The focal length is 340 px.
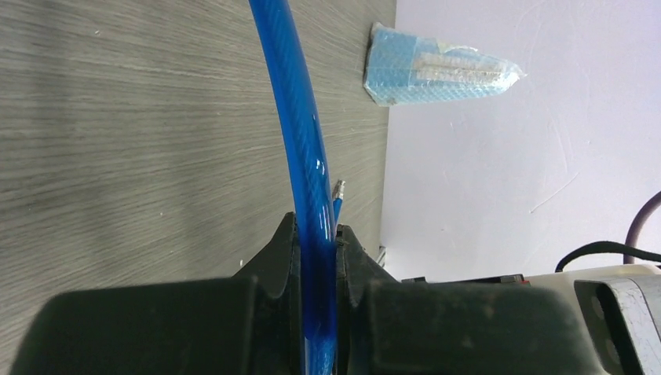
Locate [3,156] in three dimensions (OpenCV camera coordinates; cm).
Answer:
(-12.2, -1.2, 12.6)

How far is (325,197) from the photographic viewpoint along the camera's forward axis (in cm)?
10.9

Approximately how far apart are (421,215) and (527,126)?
27.9 cm

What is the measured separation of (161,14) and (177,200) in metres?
0.104

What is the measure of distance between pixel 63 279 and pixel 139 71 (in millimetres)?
105

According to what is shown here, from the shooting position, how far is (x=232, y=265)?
26.6 cm

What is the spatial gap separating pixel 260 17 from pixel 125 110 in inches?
3.92

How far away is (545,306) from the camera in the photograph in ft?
0.120

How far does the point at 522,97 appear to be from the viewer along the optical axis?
660 mm

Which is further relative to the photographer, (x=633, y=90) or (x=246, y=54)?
(x=633, y=90)

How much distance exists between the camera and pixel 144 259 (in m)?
0.188

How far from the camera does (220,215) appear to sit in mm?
246

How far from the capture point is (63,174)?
0.478 ft

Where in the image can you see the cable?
(301, 141)

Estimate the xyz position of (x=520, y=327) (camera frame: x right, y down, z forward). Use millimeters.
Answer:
(20, 15, 36)

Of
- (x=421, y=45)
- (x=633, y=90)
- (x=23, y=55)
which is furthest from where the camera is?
(x=633, y=90)

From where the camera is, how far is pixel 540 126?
657 mm

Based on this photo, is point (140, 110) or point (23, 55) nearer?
point (23, 55)
